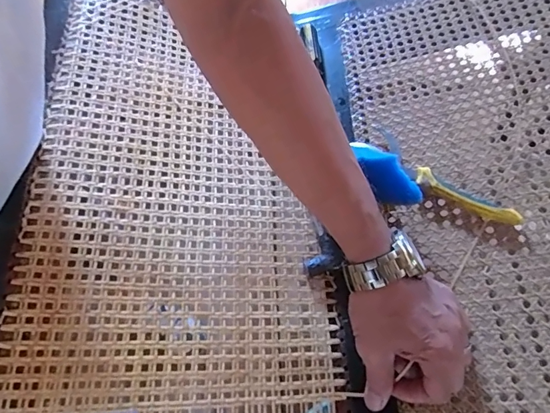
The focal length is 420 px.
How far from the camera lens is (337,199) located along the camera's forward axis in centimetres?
33.6

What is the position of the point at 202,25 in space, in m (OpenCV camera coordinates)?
(-0.056, -0.140, 0.328)

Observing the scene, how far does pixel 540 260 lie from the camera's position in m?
0.399

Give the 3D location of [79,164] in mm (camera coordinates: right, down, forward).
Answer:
(-197, -43, 428)

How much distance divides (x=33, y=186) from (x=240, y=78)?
233mm

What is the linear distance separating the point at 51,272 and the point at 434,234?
1.213 feet

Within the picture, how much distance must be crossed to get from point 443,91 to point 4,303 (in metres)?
0.504

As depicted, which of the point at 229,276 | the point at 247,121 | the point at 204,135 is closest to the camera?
the point at 247,121

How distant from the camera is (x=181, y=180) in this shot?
453 millimetres

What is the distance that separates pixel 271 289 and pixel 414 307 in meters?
0.142

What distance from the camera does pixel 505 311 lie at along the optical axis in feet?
1.281

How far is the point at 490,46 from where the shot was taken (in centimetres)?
51.6

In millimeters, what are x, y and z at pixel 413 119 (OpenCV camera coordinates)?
(163, -102, 498)

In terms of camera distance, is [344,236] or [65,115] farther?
[65,115]

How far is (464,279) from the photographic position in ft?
1.351

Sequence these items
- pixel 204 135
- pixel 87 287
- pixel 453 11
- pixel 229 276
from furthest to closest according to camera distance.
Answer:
pixel 453 11
pixel 204 135
pixel 229 276
pixel 87 287

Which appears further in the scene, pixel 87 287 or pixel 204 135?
pixel 204 135

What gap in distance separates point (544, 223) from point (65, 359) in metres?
0.455

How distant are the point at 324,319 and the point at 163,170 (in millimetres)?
228

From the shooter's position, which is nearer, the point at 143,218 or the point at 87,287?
the point at 87,287

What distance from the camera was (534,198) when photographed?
16.83 inches

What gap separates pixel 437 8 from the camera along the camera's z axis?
1.837ft

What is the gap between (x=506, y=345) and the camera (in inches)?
14.92
